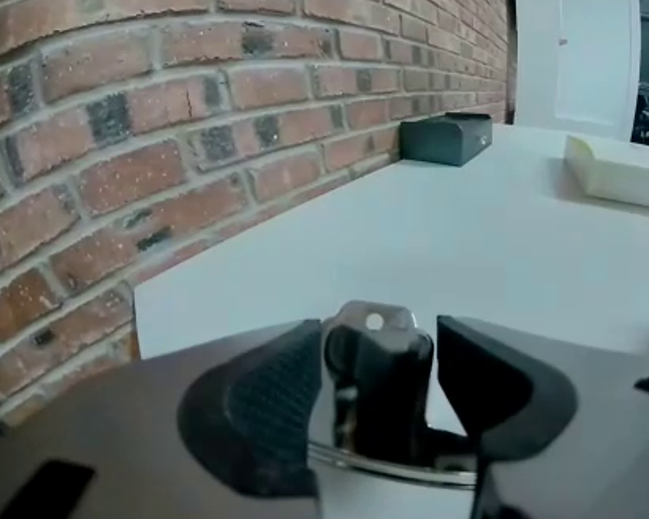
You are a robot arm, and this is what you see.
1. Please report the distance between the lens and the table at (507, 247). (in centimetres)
18.6 centimetres.
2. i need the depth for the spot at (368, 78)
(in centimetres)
33.3 centimetres.
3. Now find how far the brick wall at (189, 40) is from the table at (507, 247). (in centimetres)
38.9 centimetres.
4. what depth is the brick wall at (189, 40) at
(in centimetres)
17.6 centimetres.
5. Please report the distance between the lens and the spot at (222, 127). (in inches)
9.6 inches.
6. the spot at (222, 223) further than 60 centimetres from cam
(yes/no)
No.
